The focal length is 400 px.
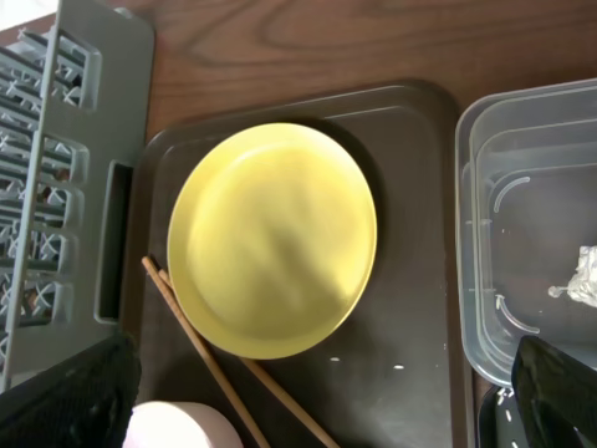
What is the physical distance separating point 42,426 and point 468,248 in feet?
0.787

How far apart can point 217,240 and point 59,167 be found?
147 mm

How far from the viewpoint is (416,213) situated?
29.0 cm

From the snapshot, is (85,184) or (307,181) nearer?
(307,181)

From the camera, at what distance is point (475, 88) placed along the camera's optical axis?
289mm

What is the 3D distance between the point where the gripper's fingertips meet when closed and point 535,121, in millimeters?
173

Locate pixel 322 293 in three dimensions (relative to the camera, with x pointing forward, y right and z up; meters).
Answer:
(0.309, 0.019, -0.053)

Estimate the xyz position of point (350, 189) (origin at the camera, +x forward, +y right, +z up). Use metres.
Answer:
(0.308, 0.040, 0.026)

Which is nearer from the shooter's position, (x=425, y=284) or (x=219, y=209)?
(x=425, y=284)

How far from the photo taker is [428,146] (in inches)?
11.58

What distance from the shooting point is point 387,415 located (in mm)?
275

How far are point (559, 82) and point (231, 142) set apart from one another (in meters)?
0.252

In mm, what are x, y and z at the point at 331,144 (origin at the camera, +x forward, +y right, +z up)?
(308, 26, 60)

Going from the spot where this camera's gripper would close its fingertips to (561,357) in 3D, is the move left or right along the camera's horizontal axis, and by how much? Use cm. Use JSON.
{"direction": "right", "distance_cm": 4.8}

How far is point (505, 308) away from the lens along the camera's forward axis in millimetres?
251

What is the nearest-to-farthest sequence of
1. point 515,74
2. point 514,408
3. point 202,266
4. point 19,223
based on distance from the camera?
point 514,408, point 515,74, point 202,266, point 19,223

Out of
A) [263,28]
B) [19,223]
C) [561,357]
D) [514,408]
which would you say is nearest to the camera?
[561,357]

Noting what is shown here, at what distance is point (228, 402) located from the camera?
1.080ft

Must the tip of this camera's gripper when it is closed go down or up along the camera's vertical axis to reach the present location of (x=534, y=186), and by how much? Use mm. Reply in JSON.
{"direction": "up", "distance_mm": 59}

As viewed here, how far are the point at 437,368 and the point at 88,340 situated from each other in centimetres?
29.0

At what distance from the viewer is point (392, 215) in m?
0.298

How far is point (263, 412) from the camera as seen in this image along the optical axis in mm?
314

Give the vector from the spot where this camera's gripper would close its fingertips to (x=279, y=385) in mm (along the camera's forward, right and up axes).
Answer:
(217, -20, -89)

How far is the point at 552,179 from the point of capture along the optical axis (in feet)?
0.828

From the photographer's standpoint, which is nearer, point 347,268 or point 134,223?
point 347,268

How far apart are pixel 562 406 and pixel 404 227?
0.720 feet

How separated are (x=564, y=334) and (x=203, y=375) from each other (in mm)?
270
